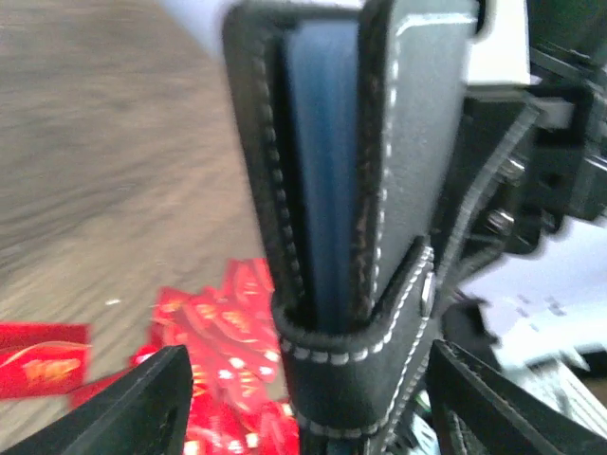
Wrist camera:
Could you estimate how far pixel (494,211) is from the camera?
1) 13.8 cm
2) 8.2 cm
1
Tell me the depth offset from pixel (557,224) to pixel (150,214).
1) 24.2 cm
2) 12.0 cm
1
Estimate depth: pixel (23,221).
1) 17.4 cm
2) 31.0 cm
2
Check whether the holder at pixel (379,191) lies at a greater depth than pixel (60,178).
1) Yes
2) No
2
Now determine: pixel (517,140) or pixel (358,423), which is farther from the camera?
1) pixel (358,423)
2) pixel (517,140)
2
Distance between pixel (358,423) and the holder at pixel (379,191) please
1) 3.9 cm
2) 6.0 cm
1
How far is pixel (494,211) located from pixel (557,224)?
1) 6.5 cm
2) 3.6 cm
2
